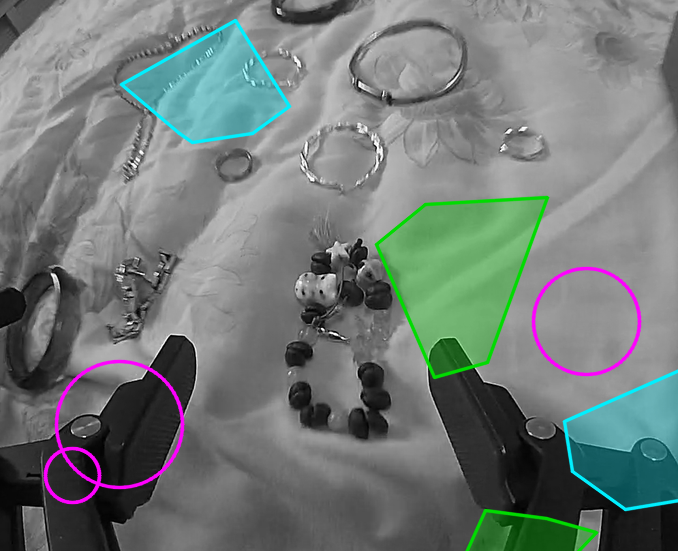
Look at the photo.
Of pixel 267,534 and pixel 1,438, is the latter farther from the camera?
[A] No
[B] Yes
[B]

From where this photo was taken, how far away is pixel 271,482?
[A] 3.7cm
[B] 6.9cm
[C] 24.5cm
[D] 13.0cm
[D]

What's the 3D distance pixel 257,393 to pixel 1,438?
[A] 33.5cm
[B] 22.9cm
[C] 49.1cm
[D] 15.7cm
[D]

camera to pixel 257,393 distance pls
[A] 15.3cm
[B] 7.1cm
[A]

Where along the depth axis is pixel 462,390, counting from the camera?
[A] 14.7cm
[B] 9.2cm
[B]

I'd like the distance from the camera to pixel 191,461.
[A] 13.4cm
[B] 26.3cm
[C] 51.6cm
[A]

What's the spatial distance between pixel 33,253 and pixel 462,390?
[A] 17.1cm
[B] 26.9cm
[B]

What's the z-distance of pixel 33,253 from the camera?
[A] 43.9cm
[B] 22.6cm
[B]

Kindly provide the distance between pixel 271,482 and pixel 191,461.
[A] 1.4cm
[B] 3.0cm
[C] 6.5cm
[B]

